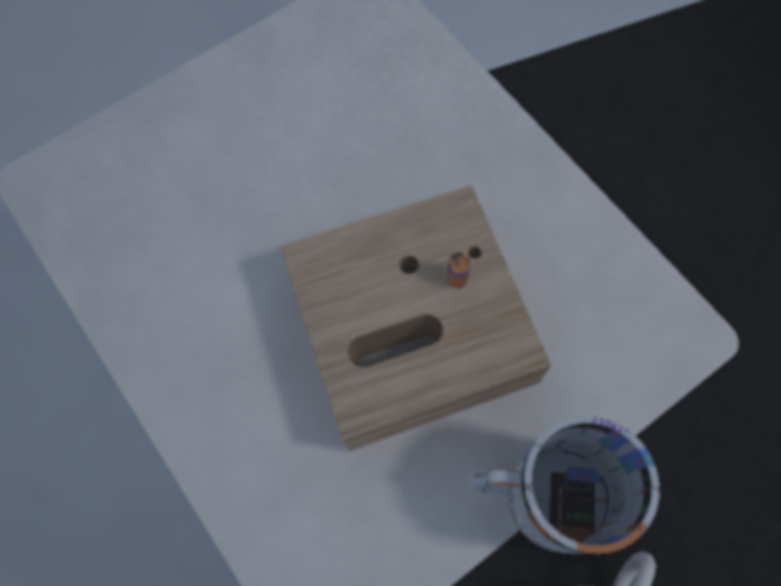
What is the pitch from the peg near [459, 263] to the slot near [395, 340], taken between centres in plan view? about 6.8 cm
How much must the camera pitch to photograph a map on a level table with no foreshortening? about 22 degrees
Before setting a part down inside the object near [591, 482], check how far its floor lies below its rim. about 10.3 cm
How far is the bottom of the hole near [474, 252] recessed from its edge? about 2.1 cm
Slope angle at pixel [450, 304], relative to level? about 0 degrees
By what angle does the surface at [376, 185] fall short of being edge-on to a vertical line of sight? about 90 degrees
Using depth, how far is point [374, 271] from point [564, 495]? about 22.2 cm
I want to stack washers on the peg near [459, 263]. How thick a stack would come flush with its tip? about 3.0 cm
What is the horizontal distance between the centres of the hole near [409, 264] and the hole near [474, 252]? about 5.2 cm
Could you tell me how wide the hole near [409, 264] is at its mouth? about 1.6 cm
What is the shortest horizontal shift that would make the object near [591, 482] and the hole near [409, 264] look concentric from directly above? about 20.4 cm
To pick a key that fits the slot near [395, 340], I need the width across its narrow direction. about 2.5 cm
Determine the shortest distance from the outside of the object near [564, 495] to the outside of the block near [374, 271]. about 4.7 cm
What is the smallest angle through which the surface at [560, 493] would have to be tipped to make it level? about 0 degrees
